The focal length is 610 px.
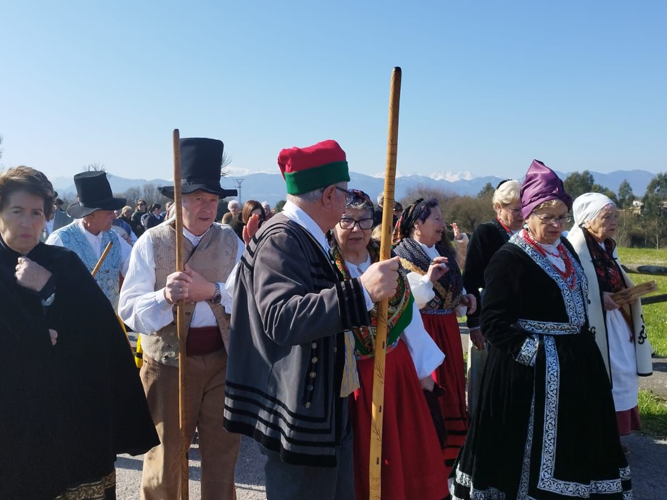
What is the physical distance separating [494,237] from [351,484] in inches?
113

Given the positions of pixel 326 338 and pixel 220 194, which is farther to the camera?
pixel 220 194

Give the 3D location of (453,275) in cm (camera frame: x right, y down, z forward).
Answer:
(91, 20, 465)

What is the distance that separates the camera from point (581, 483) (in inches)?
131

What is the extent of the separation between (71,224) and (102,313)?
196 cm

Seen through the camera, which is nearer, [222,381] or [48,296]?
[48,296]

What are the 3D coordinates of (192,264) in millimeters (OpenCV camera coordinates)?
(-769, 77, 3282)

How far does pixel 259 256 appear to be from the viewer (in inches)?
89.2

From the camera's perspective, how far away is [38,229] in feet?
8.59

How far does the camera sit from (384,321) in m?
2.34

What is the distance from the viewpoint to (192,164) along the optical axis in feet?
10.9

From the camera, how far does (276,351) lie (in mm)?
2280

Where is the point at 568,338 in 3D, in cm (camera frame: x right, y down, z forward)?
(131, 49, 344)

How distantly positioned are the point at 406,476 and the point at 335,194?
1.33m

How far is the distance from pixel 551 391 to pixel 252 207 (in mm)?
4580

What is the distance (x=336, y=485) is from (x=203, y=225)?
62.6 inches

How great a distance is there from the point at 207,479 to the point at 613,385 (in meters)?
3.00

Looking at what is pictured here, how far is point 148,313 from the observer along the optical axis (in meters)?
3.07

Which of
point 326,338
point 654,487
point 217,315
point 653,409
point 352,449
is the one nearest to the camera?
point 326,338

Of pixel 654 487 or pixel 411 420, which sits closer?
pixel 411 420

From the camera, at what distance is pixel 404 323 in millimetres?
2948

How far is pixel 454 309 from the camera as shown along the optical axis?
4647 millimetres

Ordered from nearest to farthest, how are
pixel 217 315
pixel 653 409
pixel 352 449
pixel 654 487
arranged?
pixel 352 449
pixel 217 315
pixel 654 487
pixel 653 409
